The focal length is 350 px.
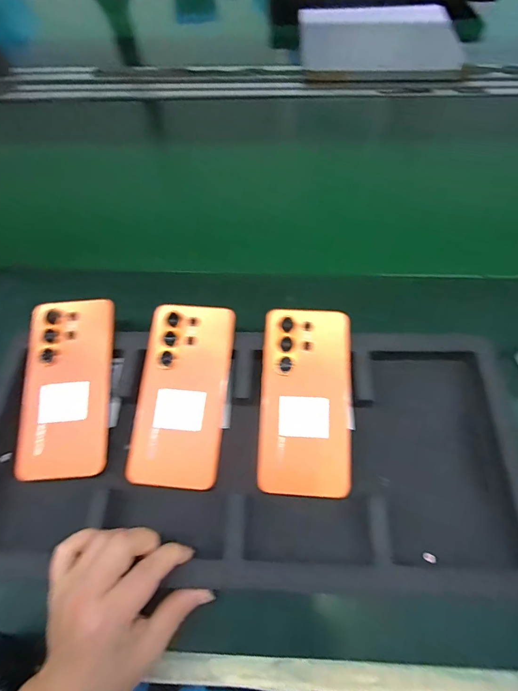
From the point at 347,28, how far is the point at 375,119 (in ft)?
0.69

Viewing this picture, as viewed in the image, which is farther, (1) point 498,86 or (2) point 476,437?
(1) point 498,86

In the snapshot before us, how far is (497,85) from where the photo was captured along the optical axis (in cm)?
62.8

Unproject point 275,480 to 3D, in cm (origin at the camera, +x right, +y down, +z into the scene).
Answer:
(1.5, 11.8, 30.7)

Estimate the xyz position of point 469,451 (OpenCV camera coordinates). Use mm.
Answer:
(192, 97, 320)

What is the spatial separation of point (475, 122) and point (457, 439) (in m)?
0.60

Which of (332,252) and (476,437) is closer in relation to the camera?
(476,437)

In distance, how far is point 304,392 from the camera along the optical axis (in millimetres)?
328

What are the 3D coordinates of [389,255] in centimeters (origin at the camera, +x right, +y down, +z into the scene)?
(26.8, -18.5, 72.6)

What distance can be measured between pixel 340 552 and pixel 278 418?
0.384ft

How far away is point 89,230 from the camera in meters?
0.69

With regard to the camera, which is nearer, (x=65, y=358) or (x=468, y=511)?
(x=468, y=511)

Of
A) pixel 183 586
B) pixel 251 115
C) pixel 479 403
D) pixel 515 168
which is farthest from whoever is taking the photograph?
pixel 251 115

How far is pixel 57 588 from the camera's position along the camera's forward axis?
24.7 cm

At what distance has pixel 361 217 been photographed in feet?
2.41

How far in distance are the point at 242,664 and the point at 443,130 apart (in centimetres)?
82.5

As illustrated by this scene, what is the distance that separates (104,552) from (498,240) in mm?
729

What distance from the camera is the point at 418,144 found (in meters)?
0.68

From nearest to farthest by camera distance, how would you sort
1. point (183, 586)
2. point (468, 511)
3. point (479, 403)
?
point (183, 586) → point (468, 511) → point (479, 403)

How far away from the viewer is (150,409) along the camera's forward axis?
1.065 ft

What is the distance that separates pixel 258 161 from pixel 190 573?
691 mm

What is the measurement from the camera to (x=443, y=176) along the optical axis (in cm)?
66.8

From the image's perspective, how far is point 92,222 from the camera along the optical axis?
0.70 metres
